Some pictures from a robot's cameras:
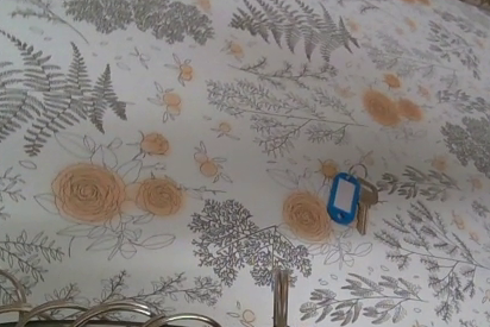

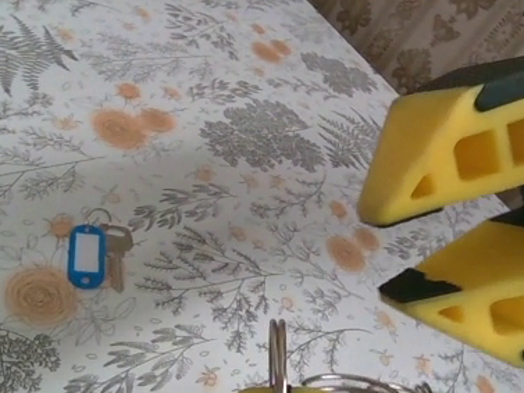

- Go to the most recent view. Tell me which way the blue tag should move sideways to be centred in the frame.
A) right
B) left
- A
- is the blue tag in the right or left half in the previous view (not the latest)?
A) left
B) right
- B
